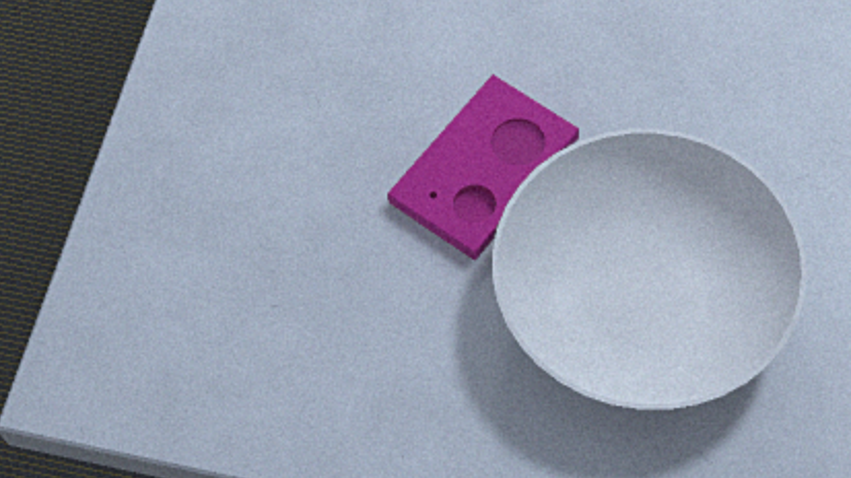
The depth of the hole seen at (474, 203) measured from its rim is 0.7 centimetres.
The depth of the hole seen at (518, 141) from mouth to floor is 0.4 centimetres.
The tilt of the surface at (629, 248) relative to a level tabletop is 0°.
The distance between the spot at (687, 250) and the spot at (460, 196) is 13.8 centimetres.
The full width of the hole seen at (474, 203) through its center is 2.6 centimetres.
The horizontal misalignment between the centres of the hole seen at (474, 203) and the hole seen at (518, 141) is 4.9 centimetres.
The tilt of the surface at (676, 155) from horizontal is 58°.
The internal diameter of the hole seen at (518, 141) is 3.3 centimetres.
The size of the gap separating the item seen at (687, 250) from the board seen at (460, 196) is 1.9 centimetres.
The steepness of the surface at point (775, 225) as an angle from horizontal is 59°.
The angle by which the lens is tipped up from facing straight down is 28°.
